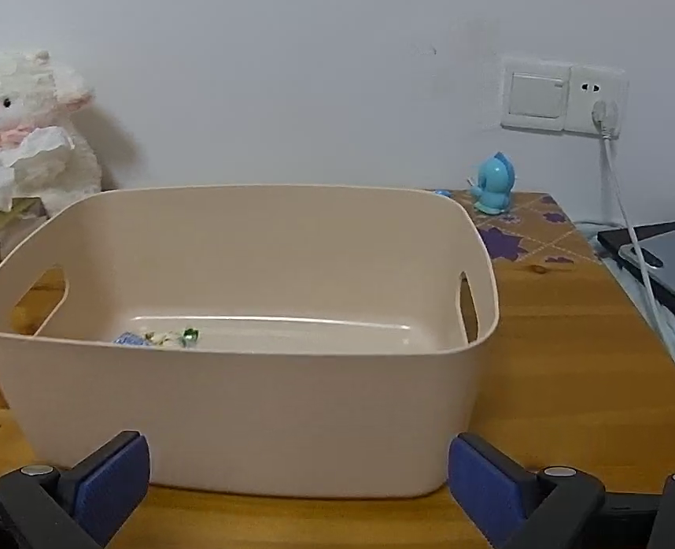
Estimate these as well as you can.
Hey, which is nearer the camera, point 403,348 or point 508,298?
point 403,348

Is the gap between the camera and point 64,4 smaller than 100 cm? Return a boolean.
true

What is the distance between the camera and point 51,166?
60.9 cm

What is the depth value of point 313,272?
46.7 cm

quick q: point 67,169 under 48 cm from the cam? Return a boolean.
false

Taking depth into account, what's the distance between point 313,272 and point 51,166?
36.0 cm

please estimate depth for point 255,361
26.0 cm

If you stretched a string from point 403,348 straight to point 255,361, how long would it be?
21.7 cm

